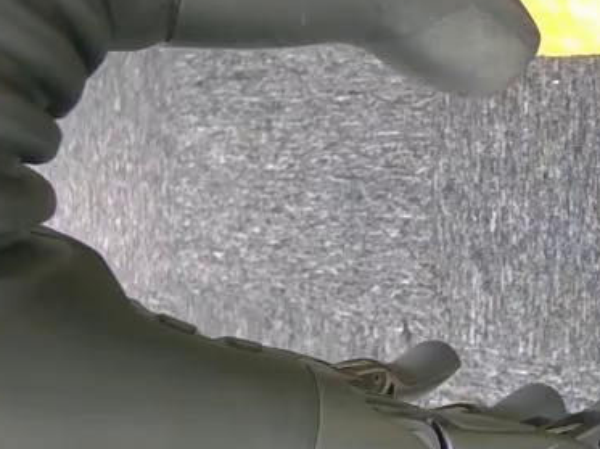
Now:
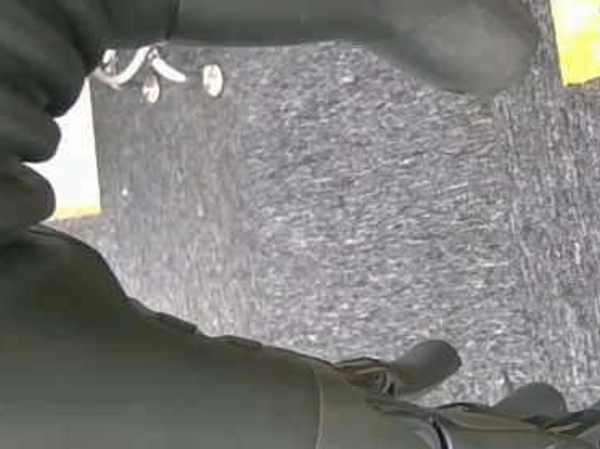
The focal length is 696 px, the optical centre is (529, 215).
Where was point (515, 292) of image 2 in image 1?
[427, 247]
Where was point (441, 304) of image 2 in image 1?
[353, 246]
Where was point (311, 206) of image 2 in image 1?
[236, 123]
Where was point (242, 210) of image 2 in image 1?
[162, 112]
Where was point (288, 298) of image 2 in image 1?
[199, 211]
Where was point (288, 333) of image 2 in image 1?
[194, 246]
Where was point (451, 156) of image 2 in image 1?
[386, 103]
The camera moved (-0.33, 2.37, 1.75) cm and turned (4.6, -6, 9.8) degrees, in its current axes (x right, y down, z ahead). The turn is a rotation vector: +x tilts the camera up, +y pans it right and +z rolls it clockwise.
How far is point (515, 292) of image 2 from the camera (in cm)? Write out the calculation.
In image 1: (427, 247)
Lens distortion: small
Corrected for the turn = (427, 247) rotated by (-4.6, 6, -9.8) degrees = (511, 313)
Parallax in y = 313 - 292 = 21 px
Pixels from centre = 313 - 215 = 98 px
Depth = (focal length * move down - pixels from centre * move ahead) / parallax = (696 * 2.37 - 98 * 1.75) / 21 = (1649.52 - 171.5) / 21 = 1478.02 / 21 = 70.4 cm
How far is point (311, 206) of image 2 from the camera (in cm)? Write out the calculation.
In image 1: (236, 123)
Lens distortion: small
Corrected for the turn = (236, 123) rotated by (-4.6, 6, -9.8) degrees = (313, 224)
Parallax in y = 224 - 206 = 18 px
Pixels from centre = 224 - 215 = 9 px
Depth = (focal length * move down - pixels from centre * move ahead) / parallax = (696 * 2.37 - 9 * 1.75) / 18 = (1649.52 - 15.75) / 18 = 1633.77 / 18 = 90.8 cm
